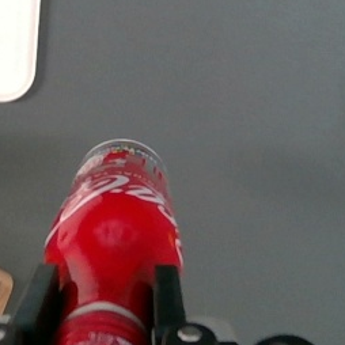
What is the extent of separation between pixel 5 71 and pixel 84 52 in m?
0.081

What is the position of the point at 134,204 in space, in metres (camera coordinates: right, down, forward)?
(-0.014, 0.011, 0.191)

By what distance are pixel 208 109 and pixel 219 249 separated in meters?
0.160

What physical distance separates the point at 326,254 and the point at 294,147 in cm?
13.5

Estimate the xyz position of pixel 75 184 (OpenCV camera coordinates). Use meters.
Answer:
(-0.043, 0.005, 0.229)

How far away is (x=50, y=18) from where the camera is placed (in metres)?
0.493

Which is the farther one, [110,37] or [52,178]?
[52,178]

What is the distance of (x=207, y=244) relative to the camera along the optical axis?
23.41 inches

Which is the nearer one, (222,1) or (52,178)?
(222,1)

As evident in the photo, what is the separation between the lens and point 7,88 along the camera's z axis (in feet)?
1.676

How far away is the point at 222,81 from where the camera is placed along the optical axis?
1.742ft

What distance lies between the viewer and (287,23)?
517 mm

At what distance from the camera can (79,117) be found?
1.741ft

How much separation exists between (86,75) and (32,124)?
0.251 ft

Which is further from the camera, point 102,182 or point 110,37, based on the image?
point 110,37

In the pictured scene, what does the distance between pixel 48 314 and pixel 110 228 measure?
42 mm

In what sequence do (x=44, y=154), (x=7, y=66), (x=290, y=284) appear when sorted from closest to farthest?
(x=7, y=66)
(x=44, y=154)
(x=290, y=284)

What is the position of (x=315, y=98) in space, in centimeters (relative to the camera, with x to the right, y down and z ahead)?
(14.7, -7.7, 54.7)

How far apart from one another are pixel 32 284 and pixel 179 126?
414mm

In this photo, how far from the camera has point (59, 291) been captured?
152mm

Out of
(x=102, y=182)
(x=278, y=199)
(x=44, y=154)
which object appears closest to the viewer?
(x=102, y=182)

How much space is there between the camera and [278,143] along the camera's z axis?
56.1 centimetres

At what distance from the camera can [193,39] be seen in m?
0.514
